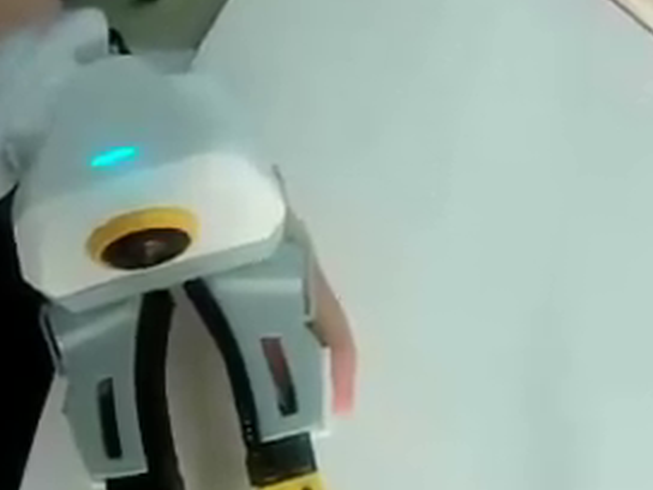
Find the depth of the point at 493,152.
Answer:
Roughly 28.9 centimetres.
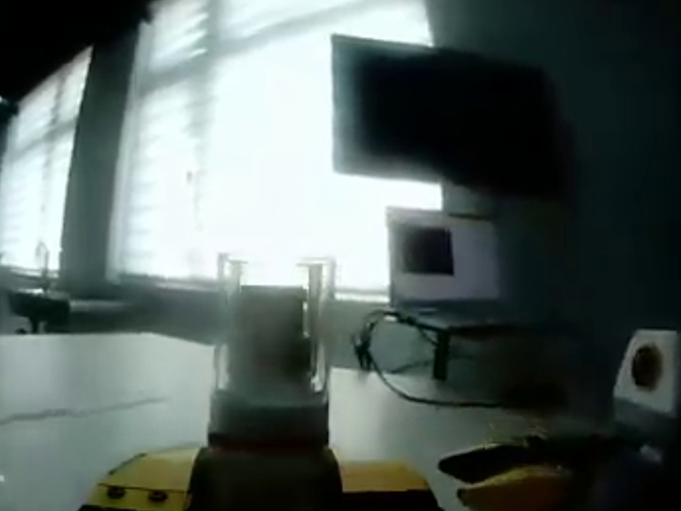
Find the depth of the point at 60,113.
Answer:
Roughly 255.9 centimetres.
